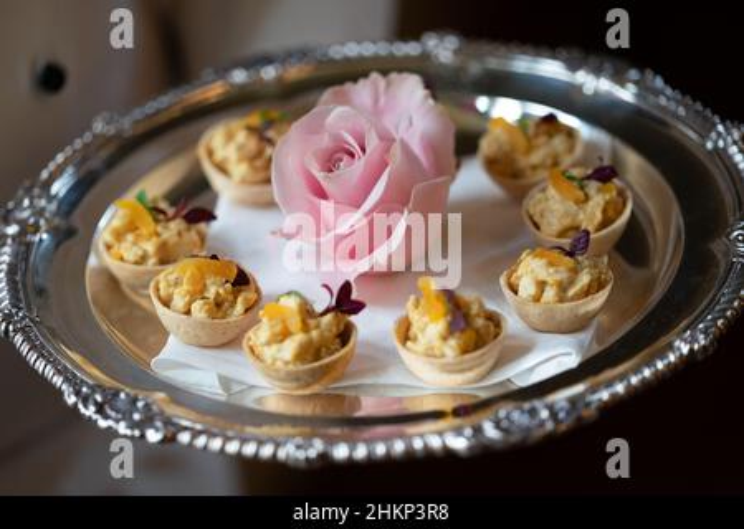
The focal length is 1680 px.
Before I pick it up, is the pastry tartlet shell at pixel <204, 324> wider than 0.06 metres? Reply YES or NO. NO
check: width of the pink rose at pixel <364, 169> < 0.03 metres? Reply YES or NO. NO
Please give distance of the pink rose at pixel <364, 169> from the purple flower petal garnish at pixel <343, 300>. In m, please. 0.052 metres
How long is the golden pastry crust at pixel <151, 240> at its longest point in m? 0.041 metres
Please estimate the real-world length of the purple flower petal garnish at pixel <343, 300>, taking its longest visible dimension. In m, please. 0.018 metres
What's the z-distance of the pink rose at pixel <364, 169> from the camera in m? 0.647 metres
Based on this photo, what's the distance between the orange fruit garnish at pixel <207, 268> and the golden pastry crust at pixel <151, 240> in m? 0.045 metres
